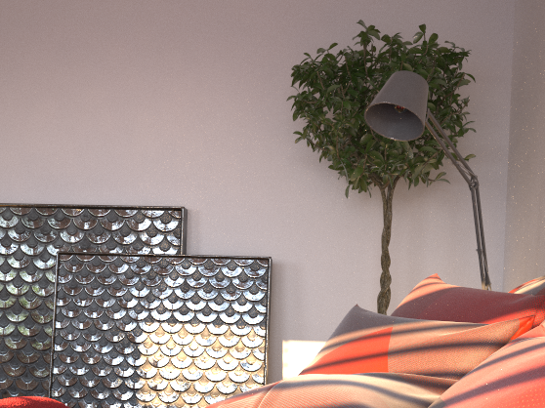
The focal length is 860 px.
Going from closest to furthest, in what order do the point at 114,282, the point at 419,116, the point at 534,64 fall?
the point at 419,116 → the point at 534,64 → the point at 114,282

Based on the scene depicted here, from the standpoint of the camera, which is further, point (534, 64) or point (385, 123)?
point (534, 64)

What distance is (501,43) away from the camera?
415cm

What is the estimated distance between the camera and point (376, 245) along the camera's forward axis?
4.13 meters

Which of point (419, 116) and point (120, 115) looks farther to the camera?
point (120, 115)

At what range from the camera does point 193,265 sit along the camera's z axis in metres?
4.02

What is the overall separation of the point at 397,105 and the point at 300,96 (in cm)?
100

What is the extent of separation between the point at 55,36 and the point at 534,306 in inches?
123

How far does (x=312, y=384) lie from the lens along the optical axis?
4.18ft

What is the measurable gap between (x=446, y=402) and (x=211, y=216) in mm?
3188

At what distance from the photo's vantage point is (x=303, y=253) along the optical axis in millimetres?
4151

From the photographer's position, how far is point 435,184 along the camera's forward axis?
13.5 feet

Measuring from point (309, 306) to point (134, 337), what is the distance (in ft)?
2.78

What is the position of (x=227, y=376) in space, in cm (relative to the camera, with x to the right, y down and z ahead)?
(-21, 79, 391)

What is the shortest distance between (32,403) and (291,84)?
2.38 metres

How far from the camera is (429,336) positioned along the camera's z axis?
6.01 ft

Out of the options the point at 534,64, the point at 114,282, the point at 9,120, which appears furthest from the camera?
the point at 9,120

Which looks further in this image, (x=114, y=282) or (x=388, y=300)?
(x=114, y=282)

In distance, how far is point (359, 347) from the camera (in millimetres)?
1944

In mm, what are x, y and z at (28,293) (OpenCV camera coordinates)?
(-1185, 431, 4128)

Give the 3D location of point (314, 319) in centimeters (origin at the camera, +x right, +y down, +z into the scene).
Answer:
(20, 55, 413)

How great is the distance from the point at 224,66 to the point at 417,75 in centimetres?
161

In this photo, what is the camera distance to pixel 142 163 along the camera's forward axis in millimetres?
4237
